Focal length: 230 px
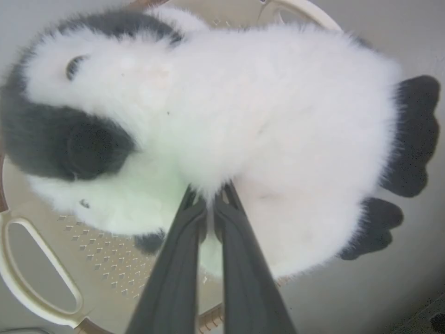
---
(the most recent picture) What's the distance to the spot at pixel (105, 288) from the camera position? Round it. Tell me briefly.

Roughly 22 centimetres from the viewpoint.

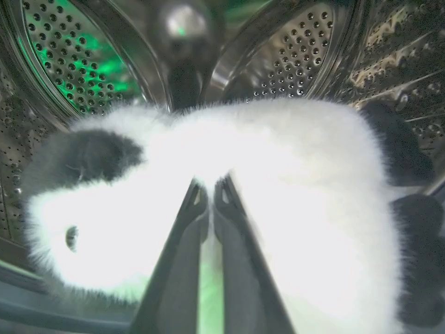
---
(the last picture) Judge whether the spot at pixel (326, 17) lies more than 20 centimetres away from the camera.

yes

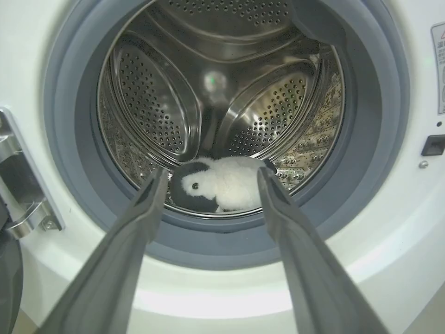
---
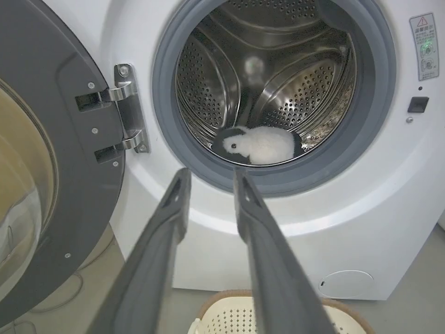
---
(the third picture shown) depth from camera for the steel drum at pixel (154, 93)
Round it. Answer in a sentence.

That's 56 centimetres.

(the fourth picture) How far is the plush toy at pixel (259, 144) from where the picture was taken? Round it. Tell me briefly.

About 55 centimetres from the camera.

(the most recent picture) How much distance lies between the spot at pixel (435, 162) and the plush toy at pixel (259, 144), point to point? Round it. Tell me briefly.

Looks like 32 centimetres.

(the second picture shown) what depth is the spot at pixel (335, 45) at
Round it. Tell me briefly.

About 38 centimetres.

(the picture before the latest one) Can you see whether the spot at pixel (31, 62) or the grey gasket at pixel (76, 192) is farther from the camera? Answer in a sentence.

It's the grey gasket at pixel (76, 192).

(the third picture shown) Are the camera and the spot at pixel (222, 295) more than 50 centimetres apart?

no

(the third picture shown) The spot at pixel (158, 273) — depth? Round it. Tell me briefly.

Roughly 30 centimetres.

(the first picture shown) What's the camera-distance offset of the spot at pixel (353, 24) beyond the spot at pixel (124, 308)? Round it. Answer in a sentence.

Depth difference is 10 centimetres.

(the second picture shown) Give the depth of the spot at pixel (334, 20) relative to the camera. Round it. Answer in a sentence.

The depth is 36 centimetres.

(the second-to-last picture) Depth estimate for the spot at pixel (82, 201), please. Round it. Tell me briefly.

Depth: 24 centimetres.

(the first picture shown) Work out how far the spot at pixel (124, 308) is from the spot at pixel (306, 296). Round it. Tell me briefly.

Approximately 25 centimetres.

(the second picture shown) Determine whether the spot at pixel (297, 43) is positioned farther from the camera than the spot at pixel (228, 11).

yes

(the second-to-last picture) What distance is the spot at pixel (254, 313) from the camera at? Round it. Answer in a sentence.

I'd estimate 33 centimetres.

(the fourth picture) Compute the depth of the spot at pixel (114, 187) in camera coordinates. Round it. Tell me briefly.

Depth: 34 centimetres.

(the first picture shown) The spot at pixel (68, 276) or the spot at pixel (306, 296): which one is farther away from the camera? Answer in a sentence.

My answer is the spot at pixel (306, 296).

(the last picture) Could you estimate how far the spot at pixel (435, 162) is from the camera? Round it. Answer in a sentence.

I'd estimate 33 centimetres.

